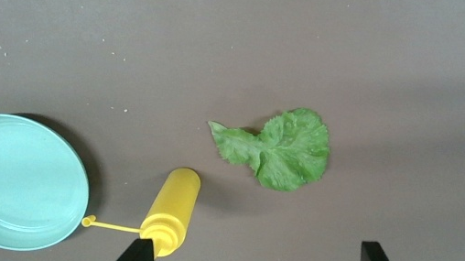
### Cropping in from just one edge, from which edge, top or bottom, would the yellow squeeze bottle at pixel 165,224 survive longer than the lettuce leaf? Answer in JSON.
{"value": "top"}

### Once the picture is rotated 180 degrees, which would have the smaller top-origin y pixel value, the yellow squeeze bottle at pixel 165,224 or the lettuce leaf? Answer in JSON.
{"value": "the yellow squeeze bottle"}

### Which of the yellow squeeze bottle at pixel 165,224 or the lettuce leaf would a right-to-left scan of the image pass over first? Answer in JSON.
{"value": "the lettuce leaf"}

